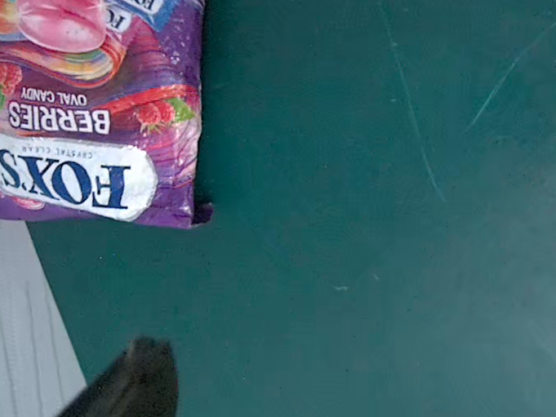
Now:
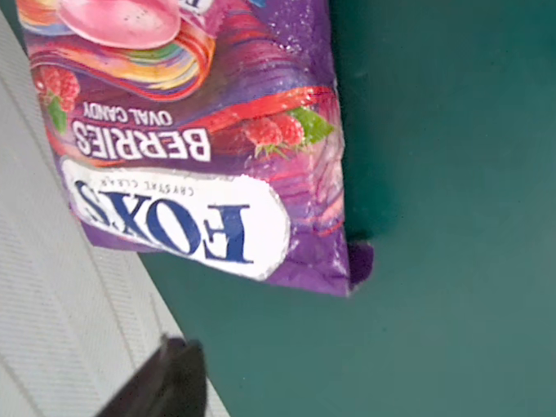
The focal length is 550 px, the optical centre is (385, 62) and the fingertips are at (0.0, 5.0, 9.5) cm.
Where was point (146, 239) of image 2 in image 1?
[48, 195]
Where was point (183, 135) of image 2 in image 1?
[92, 114]
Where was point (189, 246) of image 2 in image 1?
[81, 197]
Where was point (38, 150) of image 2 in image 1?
out of view
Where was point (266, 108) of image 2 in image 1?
[153, 96]
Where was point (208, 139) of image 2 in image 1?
[109, 118]
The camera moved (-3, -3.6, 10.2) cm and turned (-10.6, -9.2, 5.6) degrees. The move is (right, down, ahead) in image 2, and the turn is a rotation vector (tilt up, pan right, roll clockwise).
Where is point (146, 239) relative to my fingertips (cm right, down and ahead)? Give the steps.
Same point in image 1: (48, 195)
Lens distortion: small
Without the rotation = (48, 195) rotated by (10.6, 9.2, -5.6) degrees = (175, 109)
Parallax in y = 109 - 239 = -130 px
Pixels from centre = 109 - 62 = 47 px
Depth = (focal length * move down - pixels from centre * move ahead) / parallax = (550 * (-3.6) - 47 * 10.2) / (-130) = (-1980 - 479.4) / (-130) = -2459.4 / (-130) = 18.9 cm
Right of the camera ≈ -8.2 cm
Down from the camera ≈ 5.7 cm
Offset = (right, down, depth) - fingertips = (-8.2, 5.7, 18.9) - (0.0, 5.0, 9.5) = (-8.2, 0.7, 9.4) cm
If I closed now, would that point be between the fingertips? no
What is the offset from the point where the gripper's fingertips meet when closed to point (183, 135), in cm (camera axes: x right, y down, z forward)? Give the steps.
Same point in image 1: (92, 114)
Lens distortion: small
Without the rotation = (92, 114) rotated by (10.6, 9.2, -5.6) degrees = (199, 34)
Parallax in y = 34 - 135 = -101 px
Pixels from centre = 34 - 62 = -28 px
Depth = (focal length * move down - pixels from centre * move ahead) / parallax = (550 * (-3.6) - (-28) * 10.2) / (-101) = (-1980 - (-285.6)) / (-101) = -1694.4 / (-101) = 16.8 cm
Right of the camera = (x - centre x) * depth / focal length = (183 - 385) * 16.8 / 550 = -6.2 cm
Down from the camera = (y - centre y) * depth / focal length = (135 - 62) * 16.8 / 550 = 2.2 cm
Offset = (right, down, depth) - fingertips = (-6.2, 2.2, 16.8) - (0.0, 5.0, 9.5) = (-6.2, -2.8, 7.3) cm
If I closed now, would that point be between the fingertips? no
